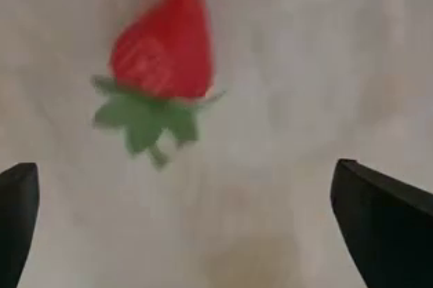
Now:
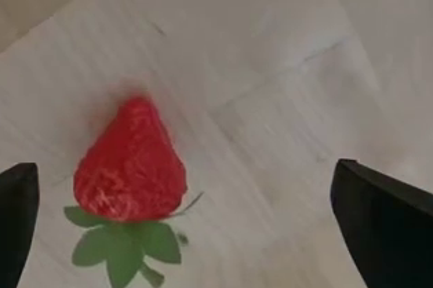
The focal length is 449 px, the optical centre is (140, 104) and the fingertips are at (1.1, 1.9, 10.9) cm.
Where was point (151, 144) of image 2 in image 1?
[195, 31]
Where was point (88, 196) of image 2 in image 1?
[128, 62]
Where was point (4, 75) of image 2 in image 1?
out of view
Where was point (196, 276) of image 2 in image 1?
[186, 175]
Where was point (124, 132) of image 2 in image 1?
[175, 12]
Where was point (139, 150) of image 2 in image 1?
[185, 33]
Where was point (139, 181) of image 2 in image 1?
[179, 60]
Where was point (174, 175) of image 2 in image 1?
[208, 64]
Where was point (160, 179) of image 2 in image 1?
[198, 63]
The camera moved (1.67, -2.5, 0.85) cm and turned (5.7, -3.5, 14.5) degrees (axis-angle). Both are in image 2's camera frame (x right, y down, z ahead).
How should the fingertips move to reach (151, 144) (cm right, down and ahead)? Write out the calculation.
In image 1: (195, 31)
Lens distortion: small
Without the rotation = (195, 31) rotated by (-5.7, 3.5, -14.5) degrees = (208, 61)
Parallax in y = 61 − 144 = -83 px
Pixels from centre = 61 − 104 = -43 px
Depth = (focal length × move down − pixels from centre × move ahead) / parallax = (449 × (-2.5) − (-43) × 0.85) / (-83) = (-1122.5 − (-36.55)) / (-83) = -1085.95 / (-83) = 13.1 cm
Right of the camera = (x − centre x) × depth / focal length = (151 − 140) × 13.1 / 449 = 0.3 cm
Down from the camera = (y − centre y) × depth / focal length = (144 − 104) × 13.1 / 449 = 1.2 cm
Offset = (right, down, depth) − fingertips = (0.3, 1.2, 13.1) − (1.1, 1.9, 10.9) = (-0.8, -0.7, 2.2) cm
Is that point where the fingertips would close? no
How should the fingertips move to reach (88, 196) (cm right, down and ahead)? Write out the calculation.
In image 1: (128, 62)
Lens distortion: small
Without the rotation = (128, 62) rotated by (-5.7, 3.5, -14.5) degrees = (151, 107)
Parallax in y = 107 − 196 = -89 px
Pixels from centre = 107 − 104 = 3 px
Depth = (focal length × move down − pixels from centre × move ahead) / parallax = (449 × (-2.5) − 3 × 0.85) / (-89) = (-1122.5 − 2.55) / (-89) = -1125.05 / (-89) = 12.6 cm
Right of the camera = (x − centre x) × depth / focal length = (88 − 140) × 12.6 / 449 = -1.5 cm
Down from the camera = (y − centre y) × depth / focal length = (196 − 104) × 12.6 / 449 = 2.6 cm
Offset = (right, down, depth) − fingertips = (-1.5, 2.6, 12.6) − (1.1, 1.9, 10.9) = (-2.6, 0.7, 1.7) cm
Is that point where the fingertips would close? maybe
